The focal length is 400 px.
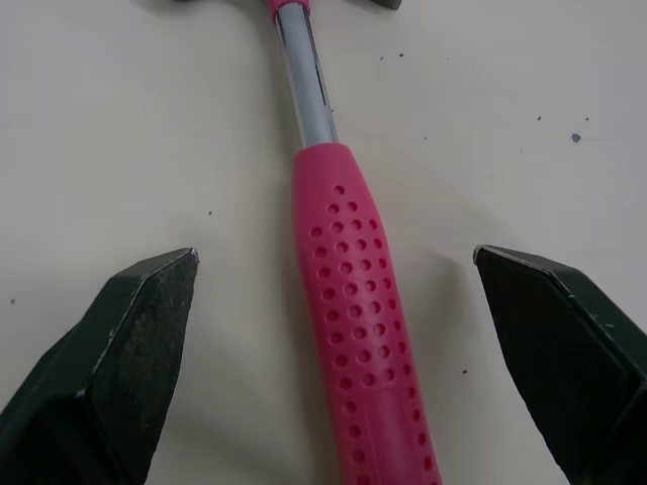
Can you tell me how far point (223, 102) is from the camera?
0.11 meters

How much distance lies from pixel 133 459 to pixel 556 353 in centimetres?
7.3

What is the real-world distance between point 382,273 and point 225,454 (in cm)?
5.5

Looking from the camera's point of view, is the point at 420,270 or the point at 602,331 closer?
the point at 602,331

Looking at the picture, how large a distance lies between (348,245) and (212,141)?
1.93 inches

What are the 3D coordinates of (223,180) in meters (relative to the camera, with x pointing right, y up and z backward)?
(-0.027, 0.016, -0.106)

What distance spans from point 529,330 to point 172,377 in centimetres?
7.1

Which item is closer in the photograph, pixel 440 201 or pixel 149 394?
pixel 149 394

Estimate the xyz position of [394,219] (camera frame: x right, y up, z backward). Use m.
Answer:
(0.019, 0.006, -0.106)

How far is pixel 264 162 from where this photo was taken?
107mm

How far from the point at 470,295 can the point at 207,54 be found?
10.0cm

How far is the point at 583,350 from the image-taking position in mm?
62

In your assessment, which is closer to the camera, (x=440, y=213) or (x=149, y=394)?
(x=149, y=394)

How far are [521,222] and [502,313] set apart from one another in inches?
1.38

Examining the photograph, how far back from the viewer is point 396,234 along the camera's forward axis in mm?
105

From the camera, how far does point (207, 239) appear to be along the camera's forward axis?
10.2 cm

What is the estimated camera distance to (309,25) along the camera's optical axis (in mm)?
113

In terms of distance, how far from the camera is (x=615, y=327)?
6.0 centimetres

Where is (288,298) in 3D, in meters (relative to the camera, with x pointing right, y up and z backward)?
(-0.009, -0.014, -0.100)

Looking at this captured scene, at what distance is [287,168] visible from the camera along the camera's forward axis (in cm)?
10.7

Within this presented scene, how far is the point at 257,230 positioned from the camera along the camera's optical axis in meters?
0.10
